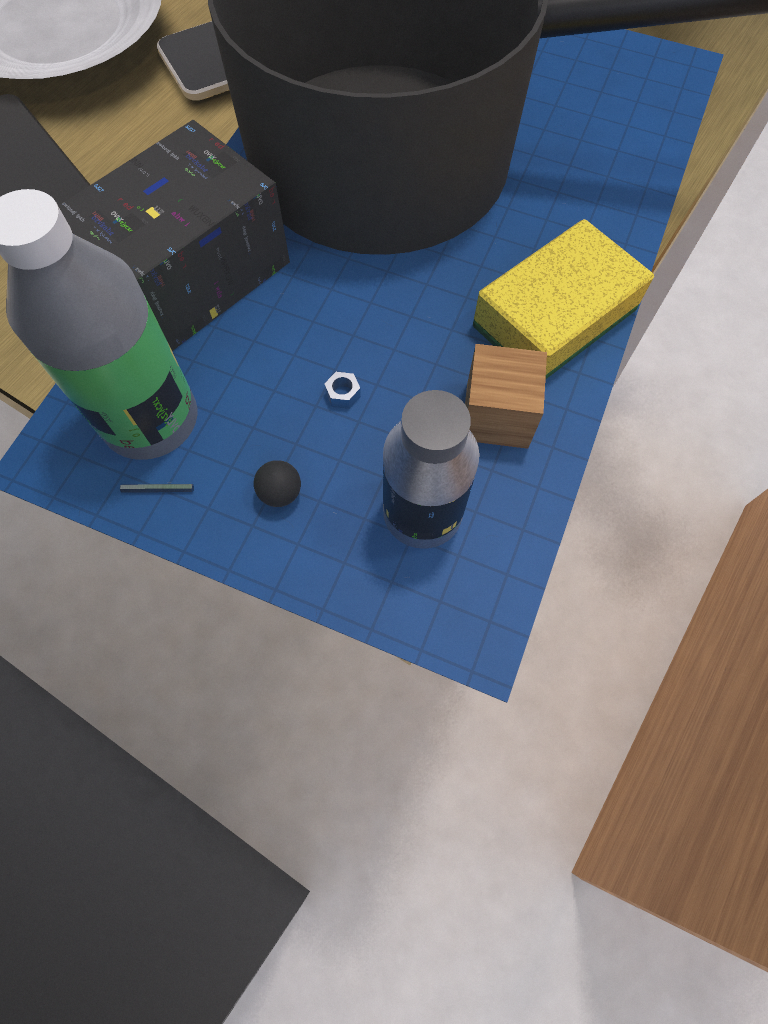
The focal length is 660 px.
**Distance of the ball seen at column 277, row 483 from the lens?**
The depth is 36.0 centimetres.

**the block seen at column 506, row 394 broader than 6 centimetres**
No.

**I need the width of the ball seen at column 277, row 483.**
Maybe 2.5 centimetres.

